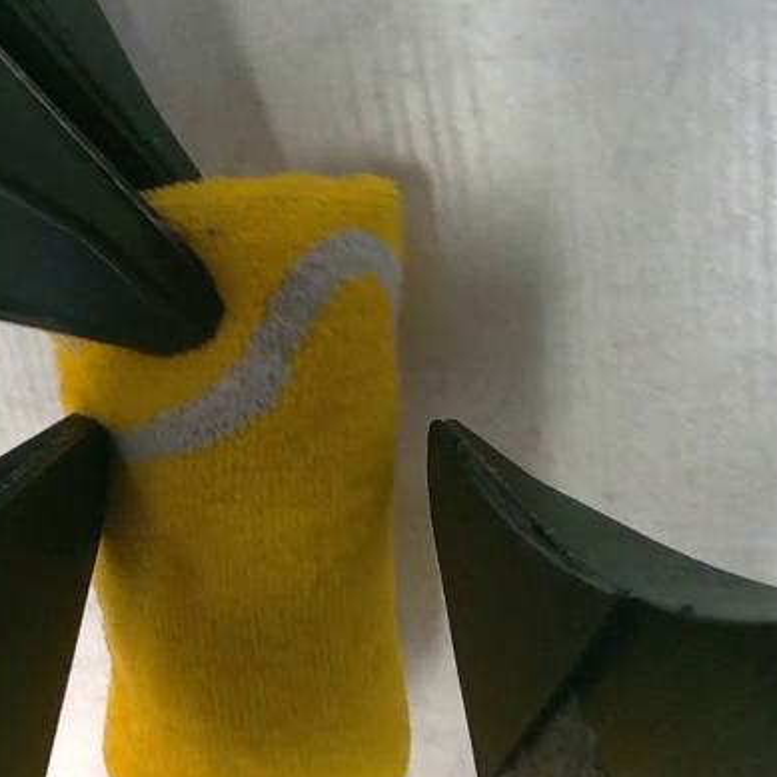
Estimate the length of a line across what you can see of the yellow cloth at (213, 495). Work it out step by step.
Physical span ≈ 4.9 cm
Opposite edges: (112, 497), (390, 493)
Apparent span = √((390 − 112)² + (497 − 493)²) = 278 px
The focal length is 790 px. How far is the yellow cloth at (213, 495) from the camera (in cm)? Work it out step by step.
Depth = focal length × physical span / apparent span = 790 × 4.9 / 278 = 13.9 cm
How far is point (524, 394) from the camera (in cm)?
15.7
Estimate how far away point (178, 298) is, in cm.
11.9
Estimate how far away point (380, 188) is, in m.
0.14
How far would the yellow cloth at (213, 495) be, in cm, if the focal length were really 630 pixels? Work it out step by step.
Depth = focal length × physical span / apparent span = 630 × 4.9 / 278 = 11.1 cm
